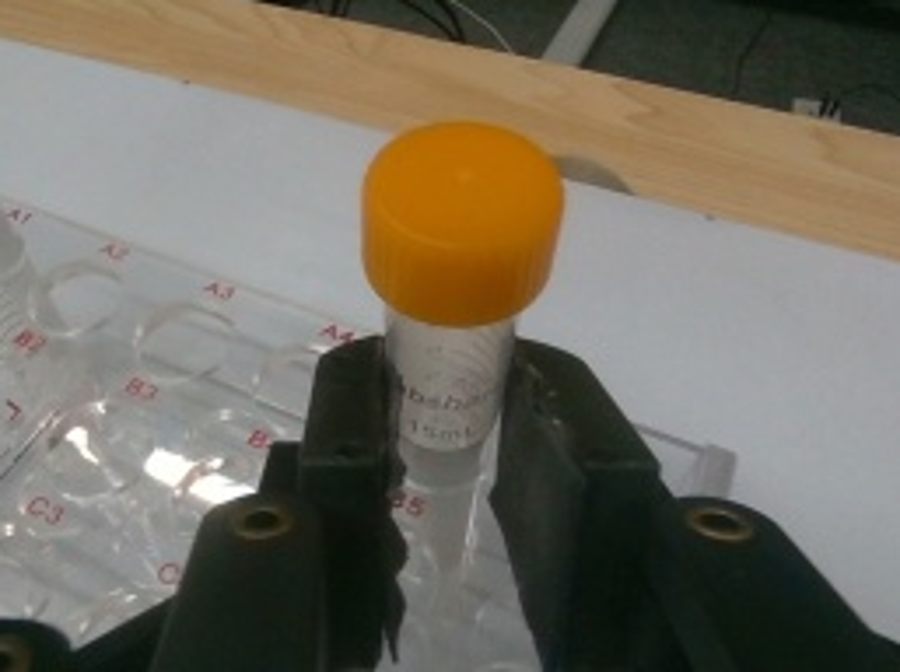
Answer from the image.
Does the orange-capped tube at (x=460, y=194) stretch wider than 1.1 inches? no
